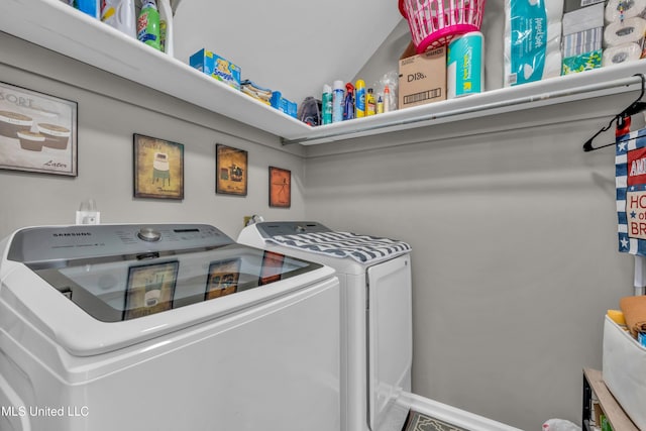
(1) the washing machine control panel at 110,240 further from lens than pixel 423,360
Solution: no
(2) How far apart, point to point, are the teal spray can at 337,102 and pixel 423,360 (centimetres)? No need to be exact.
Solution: About 141 cm.
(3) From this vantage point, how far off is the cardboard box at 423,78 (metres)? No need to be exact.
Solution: It's roughly 1.59 m from the lens.
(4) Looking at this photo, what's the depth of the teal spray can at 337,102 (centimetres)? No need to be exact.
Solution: The camera is 179 cm from the teal spray can at 337,102.
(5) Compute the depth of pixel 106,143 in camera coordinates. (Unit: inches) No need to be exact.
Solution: Its depth is about 48 in.
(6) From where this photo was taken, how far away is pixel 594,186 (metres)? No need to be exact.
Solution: Looks like 1.43 m.
